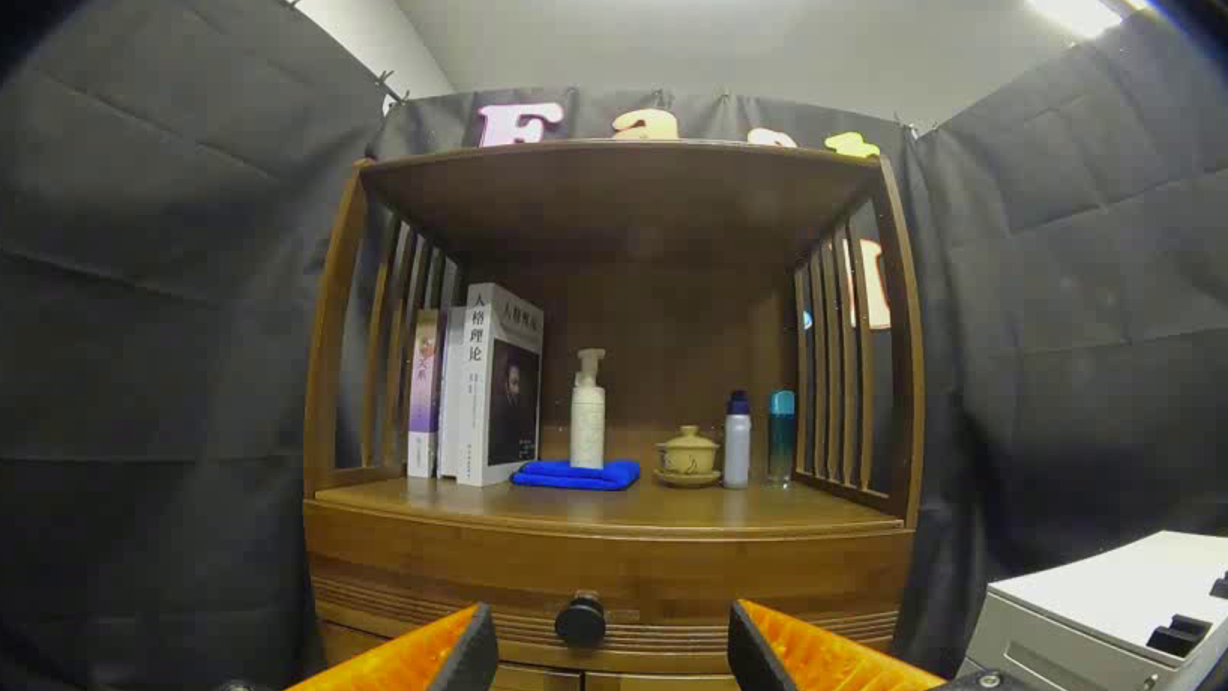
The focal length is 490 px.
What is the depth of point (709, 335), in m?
0.736
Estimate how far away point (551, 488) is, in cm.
56.7
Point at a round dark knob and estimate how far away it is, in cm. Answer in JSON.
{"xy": [581, 618], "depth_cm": 31.3}
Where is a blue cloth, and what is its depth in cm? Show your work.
Position in the image: (554, 475)
Opposite edges: (512, 475), (638, 475)
Size in pixels = 638 - 512 = 126 px
Physical size ≈ 15.3 cm
Distance from the camera = focal length * physical size / size in pixels = 490 * 15.3 / 126 = 59.5 cm
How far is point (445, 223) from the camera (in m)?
0.584
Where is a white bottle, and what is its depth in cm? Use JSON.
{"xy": [587, 395], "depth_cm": 63.5}
